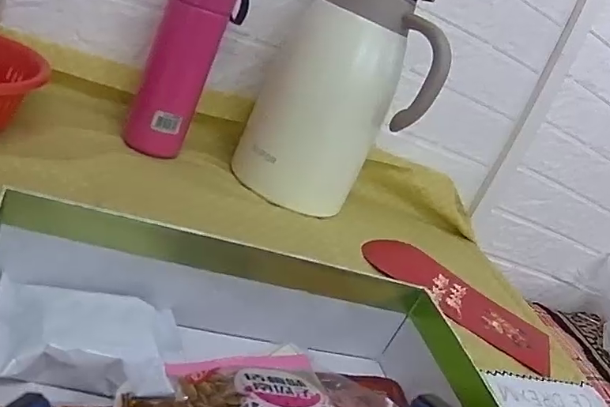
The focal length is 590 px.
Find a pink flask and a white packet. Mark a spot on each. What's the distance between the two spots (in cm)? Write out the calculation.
Pink flask: at (182, 65), depth ≈ 54.6 cm
White packet: at (80, 333), depth ≈ 28.8 cm
Gap in the image plane ≈ 22.5 cm
Depth gap = 54.6 - 28.8 = 25.8 cm
Straight-line distance = √(gap in the image plane² + depth gap²) = √(22.5² + 25.8²) = 34.2 cm
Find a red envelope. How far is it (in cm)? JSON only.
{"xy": [467, 310], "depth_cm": 55.7}
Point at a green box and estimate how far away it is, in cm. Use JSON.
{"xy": [206, 239], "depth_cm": 33.5}
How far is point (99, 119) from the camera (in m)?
0.595
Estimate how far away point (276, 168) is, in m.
0.591
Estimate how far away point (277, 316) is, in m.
0.374
